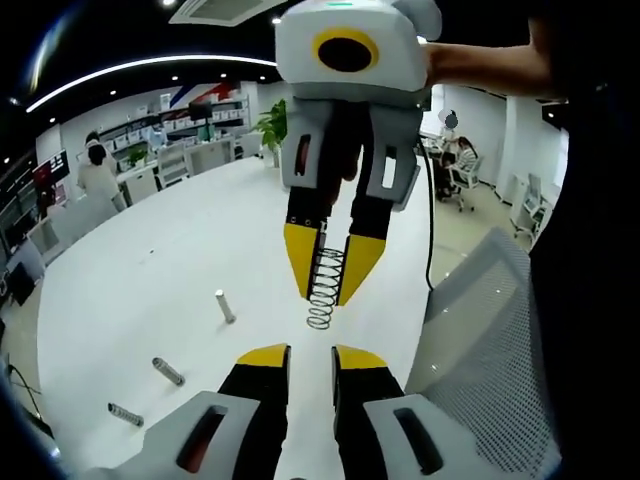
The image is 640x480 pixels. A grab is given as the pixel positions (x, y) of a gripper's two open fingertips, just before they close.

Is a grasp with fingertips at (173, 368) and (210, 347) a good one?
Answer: No

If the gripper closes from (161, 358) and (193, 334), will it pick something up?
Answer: No

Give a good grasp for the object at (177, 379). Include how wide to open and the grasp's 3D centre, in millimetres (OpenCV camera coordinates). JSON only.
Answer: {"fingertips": [[153, 383], [187, 360]], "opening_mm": 60, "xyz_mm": [-171, 145, 173]}

